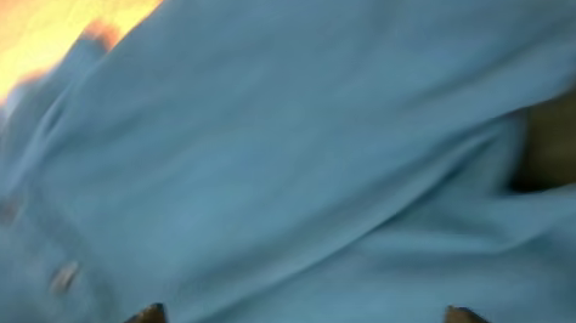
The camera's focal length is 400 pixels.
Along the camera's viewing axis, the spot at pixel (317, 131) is 26.4 cm out.
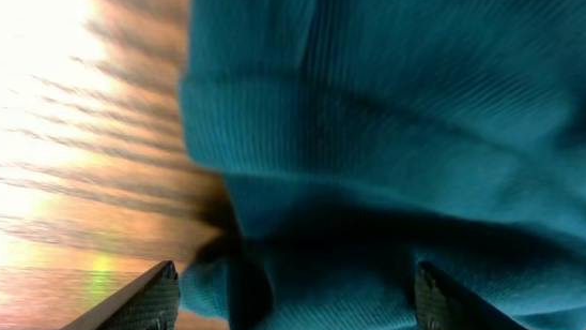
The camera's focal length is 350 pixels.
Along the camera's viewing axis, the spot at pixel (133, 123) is 7.2 cm out.
